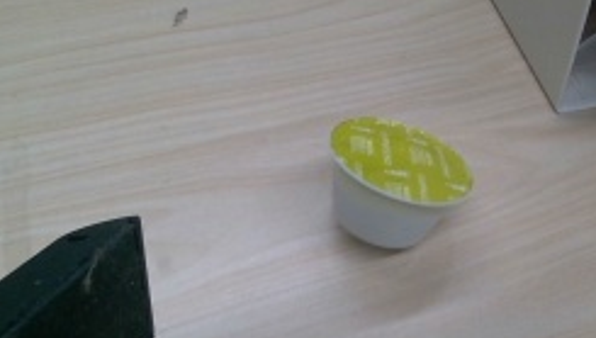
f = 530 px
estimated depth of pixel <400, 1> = 297 mm
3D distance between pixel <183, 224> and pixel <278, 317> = 56 mm
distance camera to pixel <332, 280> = 195 mm
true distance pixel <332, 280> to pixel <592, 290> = 98 mm
